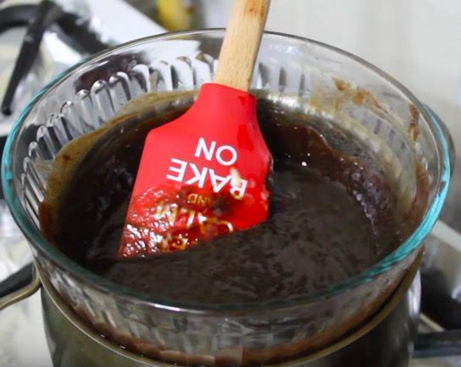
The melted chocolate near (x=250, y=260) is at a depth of 50.2 cm.
